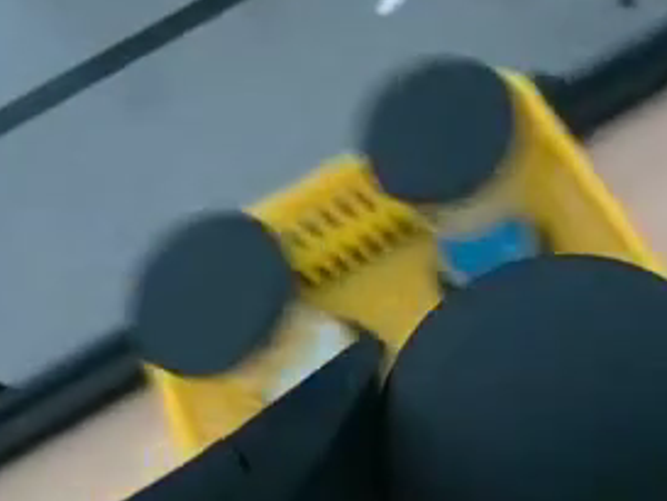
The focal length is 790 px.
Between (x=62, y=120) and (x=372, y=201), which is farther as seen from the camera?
(x=62, y=120)

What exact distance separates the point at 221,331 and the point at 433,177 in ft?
0.22

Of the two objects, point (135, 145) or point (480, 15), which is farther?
point (135, 145)

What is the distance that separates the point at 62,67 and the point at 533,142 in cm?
171.8

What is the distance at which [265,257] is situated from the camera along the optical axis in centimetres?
21.6

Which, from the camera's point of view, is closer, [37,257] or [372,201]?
[372,201]

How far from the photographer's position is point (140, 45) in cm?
176.2

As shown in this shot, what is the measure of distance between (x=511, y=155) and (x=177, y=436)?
5.05 inches

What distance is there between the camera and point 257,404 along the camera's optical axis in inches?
10.76

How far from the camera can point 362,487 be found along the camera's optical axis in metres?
0.09

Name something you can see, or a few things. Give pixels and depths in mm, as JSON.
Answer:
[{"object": "yellow tray", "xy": [575, 199], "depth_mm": 251}]

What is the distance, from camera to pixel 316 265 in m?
0.29

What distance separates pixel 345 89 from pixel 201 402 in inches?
51.55

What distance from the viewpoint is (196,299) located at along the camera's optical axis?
216 mm

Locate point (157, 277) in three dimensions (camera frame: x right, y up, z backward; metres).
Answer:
(-0.045, -0.007, -0.223)

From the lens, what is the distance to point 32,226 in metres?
1.64

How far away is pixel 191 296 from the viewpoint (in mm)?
217

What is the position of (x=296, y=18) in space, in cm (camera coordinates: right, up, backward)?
(-6.9, 47.2, -163.9)
